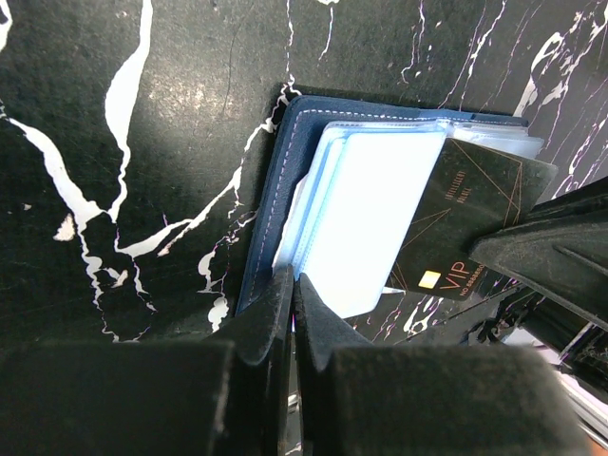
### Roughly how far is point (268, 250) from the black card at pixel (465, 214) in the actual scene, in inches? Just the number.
3.9

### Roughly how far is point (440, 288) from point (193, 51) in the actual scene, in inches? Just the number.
6.6

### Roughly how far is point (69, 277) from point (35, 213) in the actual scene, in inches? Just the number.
0.9

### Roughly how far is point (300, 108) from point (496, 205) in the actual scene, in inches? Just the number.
4.5

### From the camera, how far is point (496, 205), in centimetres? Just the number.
17.1

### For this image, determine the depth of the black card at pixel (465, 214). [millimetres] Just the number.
174

